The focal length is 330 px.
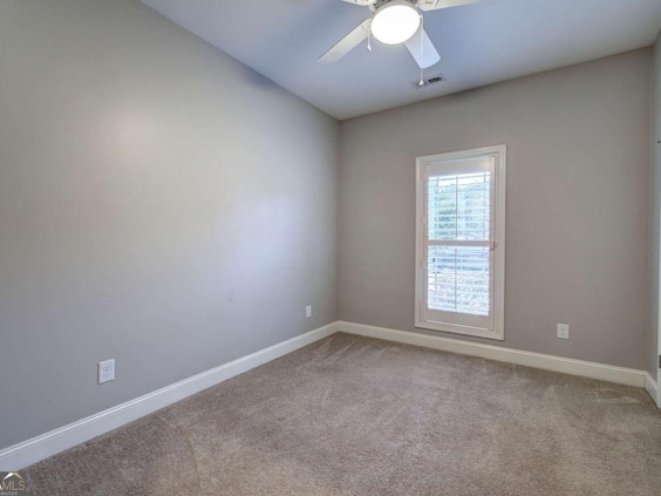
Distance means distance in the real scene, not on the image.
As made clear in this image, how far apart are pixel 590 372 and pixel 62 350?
3.75 m

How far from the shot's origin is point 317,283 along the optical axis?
3.83 m

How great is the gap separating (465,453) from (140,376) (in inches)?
79.5

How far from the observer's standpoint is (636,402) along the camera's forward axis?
235 cm

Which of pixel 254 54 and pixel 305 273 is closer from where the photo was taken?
pixel 254 54

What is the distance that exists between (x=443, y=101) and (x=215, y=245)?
267 centimetres

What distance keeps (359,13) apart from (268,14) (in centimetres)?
60

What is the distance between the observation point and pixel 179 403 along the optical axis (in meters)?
2.33

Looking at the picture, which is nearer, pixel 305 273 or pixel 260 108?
pixel 260 108

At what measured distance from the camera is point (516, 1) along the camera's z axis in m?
2.09

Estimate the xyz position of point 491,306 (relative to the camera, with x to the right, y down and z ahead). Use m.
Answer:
(1.53, 0.56, 3.19)

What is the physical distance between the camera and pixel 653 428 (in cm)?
203

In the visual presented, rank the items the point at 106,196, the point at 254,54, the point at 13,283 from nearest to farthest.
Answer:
1. the point at 13,283
2. the point at 106,196
3. the point at 254,54

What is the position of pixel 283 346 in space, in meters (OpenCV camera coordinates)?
(-0.47, 0.97, 3.30)

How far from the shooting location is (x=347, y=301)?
4123 millimetres

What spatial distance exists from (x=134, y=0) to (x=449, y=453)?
3.27 m

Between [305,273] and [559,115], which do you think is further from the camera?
[305,273]

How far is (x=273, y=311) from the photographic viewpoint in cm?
322

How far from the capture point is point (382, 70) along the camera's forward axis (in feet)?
9.63

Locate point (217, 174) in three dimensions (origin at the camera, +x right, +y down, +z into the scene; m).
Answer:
(-0.90, -0.59, 2.65)

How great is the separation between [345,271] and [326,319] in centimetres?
63

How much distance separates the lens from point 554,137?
2.89 meters

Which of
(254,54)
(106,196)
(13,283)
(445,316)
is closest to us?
(13,283)
